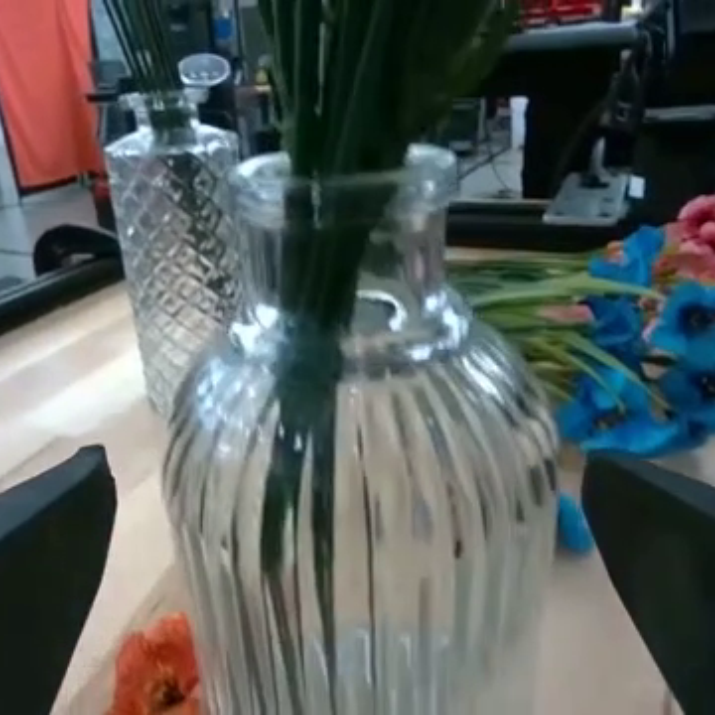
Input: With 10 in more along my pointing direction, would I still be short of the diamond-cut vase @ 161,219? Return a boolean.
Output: False
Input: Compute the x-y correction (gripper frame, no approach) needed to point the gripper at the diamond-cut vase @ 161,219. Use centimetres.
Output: 6.3 cm left, 2.2 cm up.
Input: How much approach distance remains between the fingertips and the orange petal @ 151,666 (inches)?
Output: ~0.9 in.
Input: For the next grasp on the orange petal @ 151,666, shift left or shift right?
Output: Left.
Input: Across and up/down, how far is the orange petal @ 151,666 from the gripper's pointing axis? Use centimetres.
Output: 4.5 cm left, 6.6 cm down.
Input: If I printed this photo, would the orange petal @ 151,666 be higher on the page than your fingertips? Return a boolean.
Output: False.
